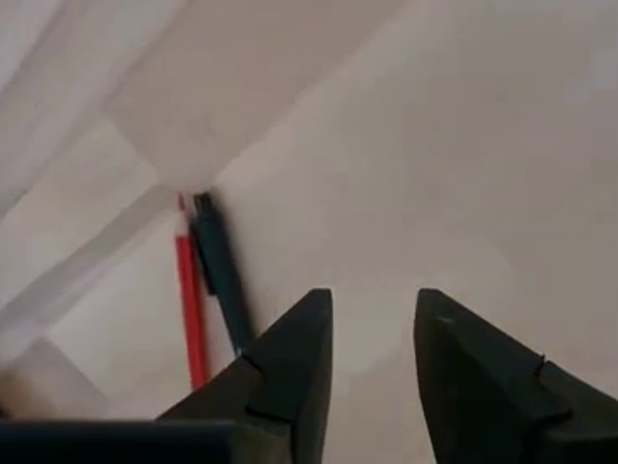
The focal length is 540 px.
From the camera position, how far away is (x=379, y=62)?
0.563 ft

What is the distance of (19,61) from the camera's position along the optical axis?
20.3cm

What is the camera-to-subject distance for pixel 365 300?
20.4cm

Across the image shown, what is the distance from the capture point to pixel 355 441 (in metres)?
0.23

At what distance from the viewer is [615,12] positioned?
150 mm

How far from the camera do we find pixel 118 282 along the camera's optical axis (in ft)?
0.76

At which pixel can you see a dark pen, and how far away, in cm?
[218,262], 20.9 cm

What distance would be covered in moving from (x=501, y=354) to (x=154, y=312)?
0.18m

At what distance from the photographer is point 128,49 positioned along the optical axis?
191 mm

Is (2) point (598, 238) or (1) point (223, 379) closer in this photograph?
(1) point (223, 379)

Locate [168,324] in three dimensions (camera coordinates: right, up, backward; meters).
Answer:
(-0.059, -0.039, -0.232)

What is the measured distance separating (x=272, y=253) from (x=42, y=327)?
0.12 m

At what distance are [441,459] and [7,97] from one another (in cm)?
20.5

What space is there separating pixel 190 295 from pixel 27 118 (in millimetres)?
93

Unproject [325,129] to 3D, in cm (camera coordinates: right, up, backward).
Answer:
(0.6, 3.5, -18.4)

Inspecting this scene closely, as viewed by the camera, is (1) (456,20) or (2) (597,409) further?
(1) (456,20)

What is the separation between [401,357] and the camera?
0.687ft

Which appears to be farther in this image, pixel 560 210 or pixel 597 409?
pixel 560 210
